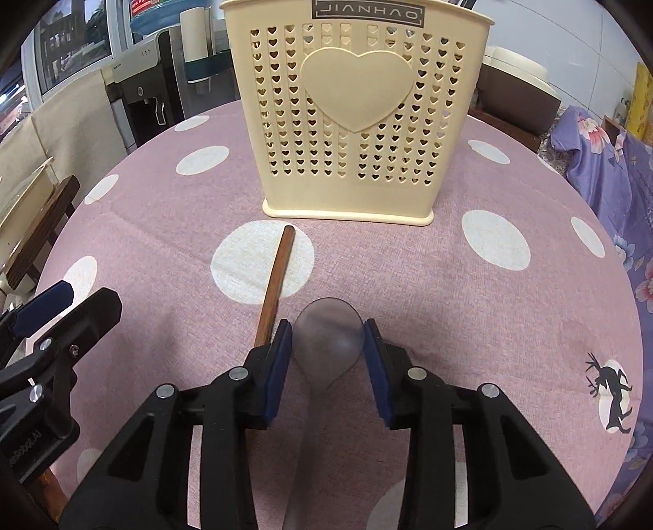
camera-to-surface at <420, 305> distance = 14 cm
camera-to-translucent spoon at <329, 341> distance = 12 cm
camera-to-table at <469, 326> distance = 13 cm
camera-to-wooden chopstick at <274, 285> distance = 14 cm
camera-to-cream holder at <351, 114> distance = 12 cm
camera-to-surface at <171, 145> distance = 30 cm
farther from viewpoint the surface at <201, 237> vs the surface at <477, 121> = The surface at <477, 121>
